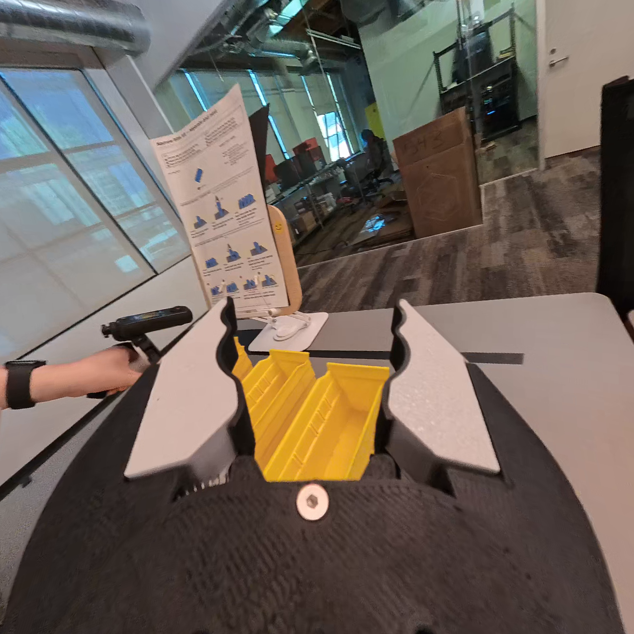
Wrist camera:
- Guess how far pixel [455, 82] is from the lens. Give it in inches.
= 195.2
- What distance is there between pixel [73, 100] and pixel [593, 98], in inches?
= 204.9
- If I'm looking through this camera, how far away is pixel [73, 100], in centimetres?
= 266.9
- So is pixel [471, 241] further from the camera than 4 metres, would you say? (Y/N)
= N
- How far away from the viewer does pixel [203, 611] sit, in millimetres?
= 38
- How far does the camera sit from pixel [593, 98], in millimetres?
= 2651
